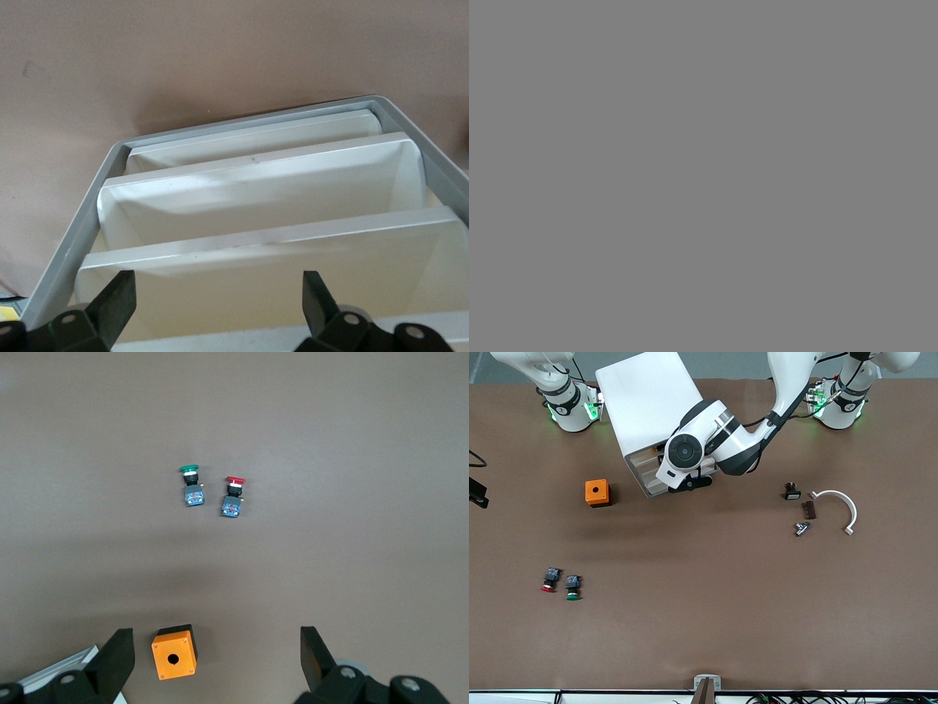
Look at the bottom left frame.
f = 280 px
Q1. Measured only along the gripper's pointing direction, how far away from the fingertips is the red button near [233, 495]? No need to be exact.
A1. 42 centimetres.

